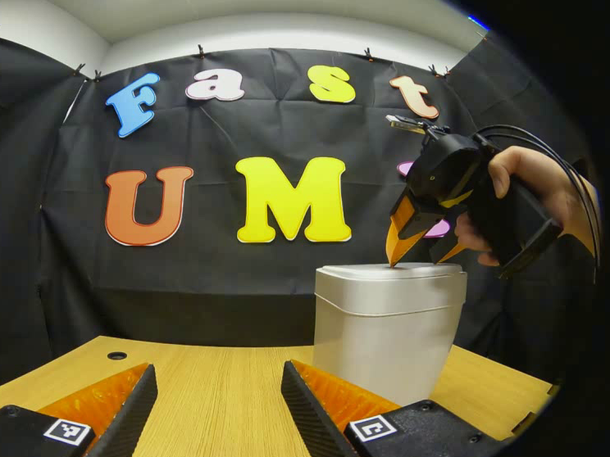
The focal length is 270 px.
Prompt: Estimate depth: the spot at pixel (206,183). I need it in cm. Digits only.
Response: 72.8

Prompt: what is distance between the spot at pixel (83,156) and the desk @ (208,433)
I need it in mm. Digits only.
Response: 964

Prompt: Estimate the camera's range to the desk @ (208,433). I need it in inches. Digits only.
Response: 9.7

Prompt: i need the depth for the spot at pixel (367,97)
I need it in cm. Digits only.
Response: 90.7

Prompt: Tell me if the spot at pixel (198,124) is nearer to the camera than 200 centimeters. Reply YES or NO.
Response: YES.

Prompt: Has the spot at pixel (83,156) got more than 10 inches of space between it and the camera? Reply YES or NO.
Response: YES.

